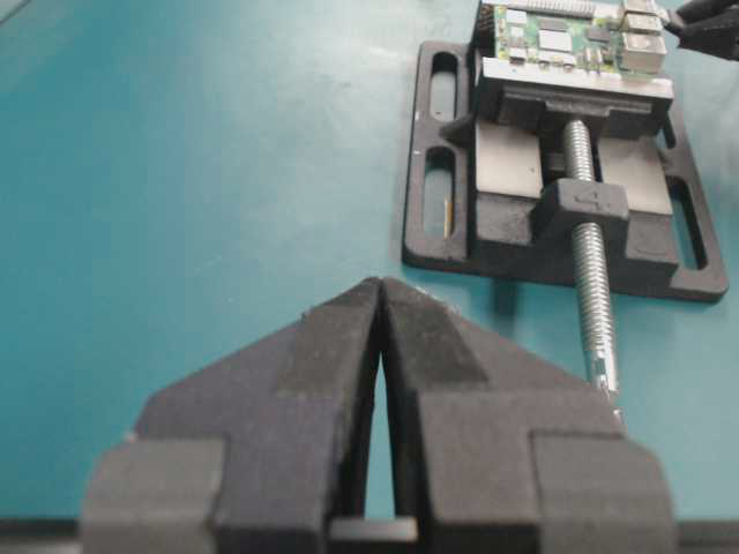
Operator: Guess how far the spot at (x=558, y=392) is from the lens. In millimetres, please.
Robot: Close to 82 millimetres.
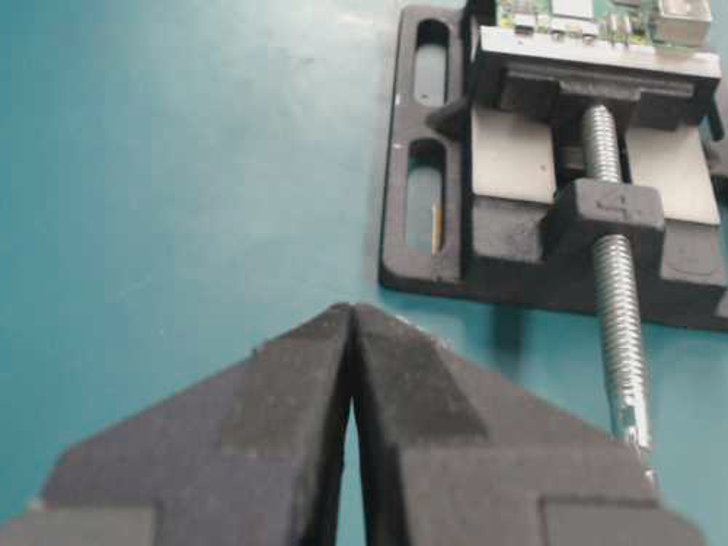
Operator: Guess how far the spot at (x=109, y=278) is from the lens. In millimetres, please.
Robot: Close to 361 millimetres.
